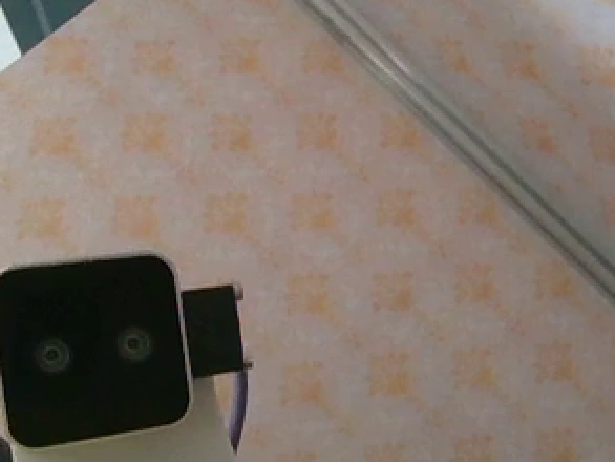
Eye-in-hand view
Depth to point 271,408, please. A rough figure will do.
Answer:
83 cm
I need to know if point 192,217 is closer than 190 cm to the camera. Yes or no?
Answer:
yes
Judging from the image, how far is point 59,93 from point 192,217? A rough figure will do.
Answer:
20 cm
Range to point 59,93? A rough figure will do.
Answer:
91 cm
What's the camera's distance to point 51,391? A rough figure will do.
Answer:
19 cm
